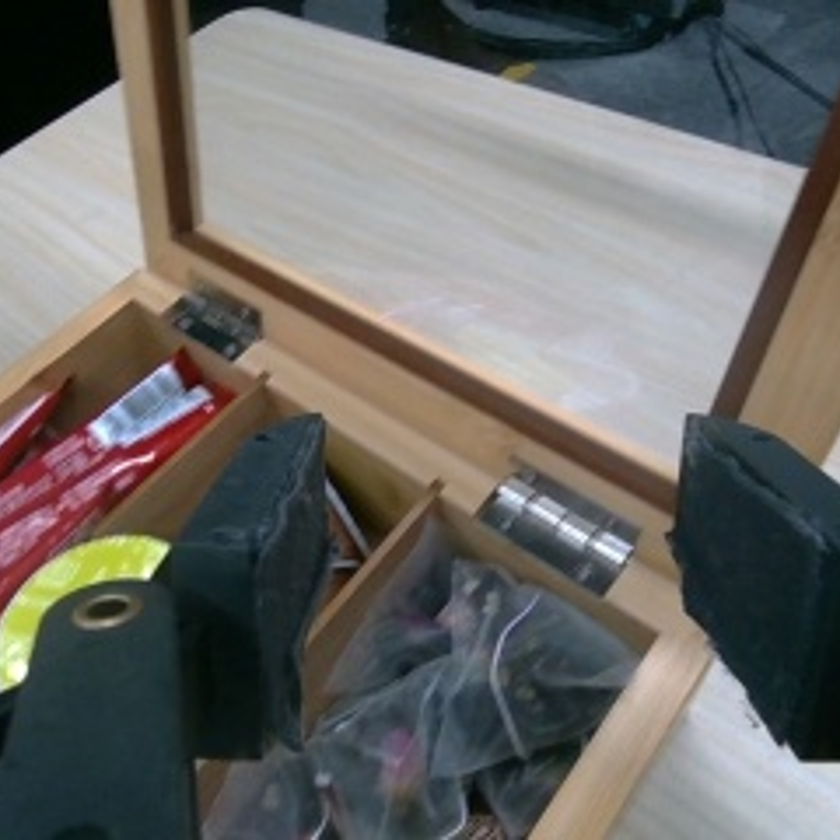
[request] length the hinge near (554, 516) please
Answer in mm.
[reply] ~38 mm.
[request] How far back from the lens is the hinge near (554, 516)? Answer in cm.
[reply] ~19.6 cm.
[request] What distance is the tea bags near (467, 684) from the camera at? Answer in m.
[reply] ~0.181 m.
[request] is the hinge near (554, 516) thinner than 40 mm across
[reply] Yes.
